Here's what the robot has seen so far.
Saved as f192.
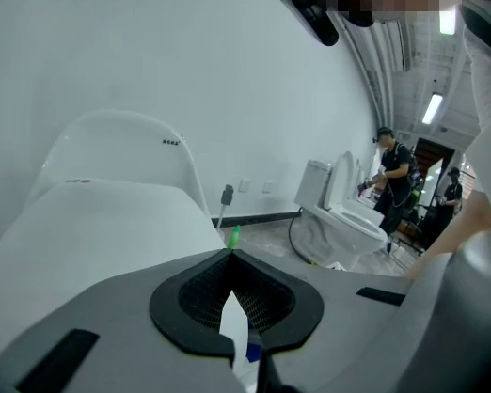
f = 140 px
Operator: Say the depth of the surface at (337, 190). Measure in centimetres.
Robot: 101.8 cm
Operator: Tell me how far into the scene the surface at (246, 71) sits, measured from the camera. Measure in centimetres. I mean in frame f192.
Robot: 68.1 cm
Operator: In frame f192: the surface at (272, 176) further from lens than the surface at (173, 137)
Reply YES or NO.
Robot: YES
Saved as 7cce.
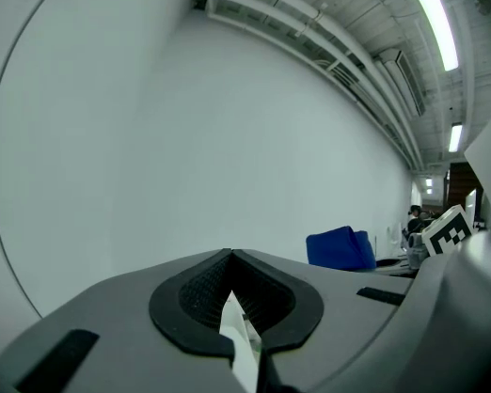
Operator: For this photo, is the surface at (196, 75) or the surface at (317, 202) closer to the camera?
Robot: the surface at (196, 75)
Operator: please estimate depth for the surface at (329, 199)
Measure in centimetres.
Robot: 141.9 cm
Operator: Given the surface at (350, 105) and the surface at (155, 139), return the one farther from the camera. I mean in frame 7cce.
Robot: the surface at (350, 105)
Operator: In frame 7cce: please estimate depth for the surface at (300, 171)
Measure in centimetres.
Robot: 121.6 cm
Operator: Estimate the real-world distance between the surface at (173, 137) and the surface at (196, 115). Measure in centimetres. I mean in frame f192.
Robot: 38.1 cm
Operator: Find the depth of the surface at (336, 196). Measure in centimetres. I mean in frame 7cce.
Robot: 146.3 cm
